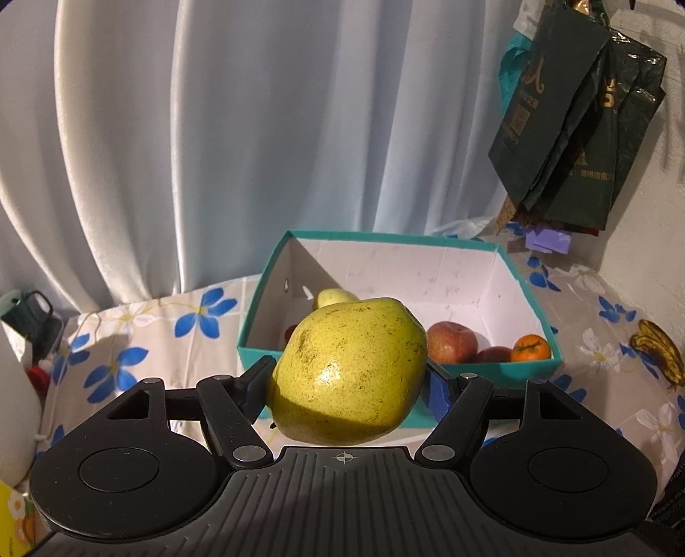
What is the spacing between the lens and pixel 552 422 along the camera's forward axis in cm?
6.3

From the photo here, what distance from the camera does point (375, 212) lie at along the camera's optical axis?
22.41 inches

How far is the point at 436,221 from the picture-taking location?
2.047 ft

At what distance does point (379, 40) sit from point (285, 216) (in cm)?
31.3

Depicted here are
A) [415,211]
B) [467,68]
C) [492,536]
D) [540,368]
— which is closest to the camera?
[492,536]

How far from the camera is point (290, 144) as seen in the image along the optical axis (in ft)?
1.393

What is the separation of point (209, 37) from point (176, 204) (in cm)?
21.9

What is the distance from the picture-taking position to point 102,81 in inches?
9.28

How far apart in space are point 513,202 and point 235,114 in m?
0.415

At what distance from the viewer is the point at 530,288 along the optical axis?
49.0cm

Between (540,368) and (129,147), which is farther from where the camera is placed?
(129,147)

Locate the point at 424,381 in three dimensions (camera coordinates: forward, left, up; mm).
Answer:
(120, -33, -39)

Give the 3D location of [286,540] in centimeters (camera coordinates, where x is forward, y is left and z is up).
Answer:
(3.8, 0.9, -4.1)

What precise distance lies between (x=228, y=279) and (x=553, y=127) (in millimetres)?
536

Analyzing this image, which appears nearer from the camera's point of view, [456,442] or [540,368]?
[456,442]

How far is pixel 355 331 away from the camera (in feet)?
0.357

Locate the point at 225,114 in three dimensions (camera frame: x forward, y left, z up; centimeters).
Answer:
(34.3, 14.7, 21.1)

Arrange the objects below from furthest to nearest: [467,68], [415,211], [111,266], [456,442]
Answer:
[415,211] > [467,68] > [111,266] > [456,442]

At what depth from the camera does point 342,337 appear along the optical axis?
0.355ft

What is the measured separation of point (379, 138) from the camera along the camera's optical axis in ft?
1.564

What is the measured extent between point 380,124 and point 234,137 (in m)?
0.230

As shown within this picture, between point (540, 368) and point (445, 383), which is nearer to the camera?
point (445, 383)

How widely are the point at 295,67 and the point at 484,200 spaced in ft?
1.595
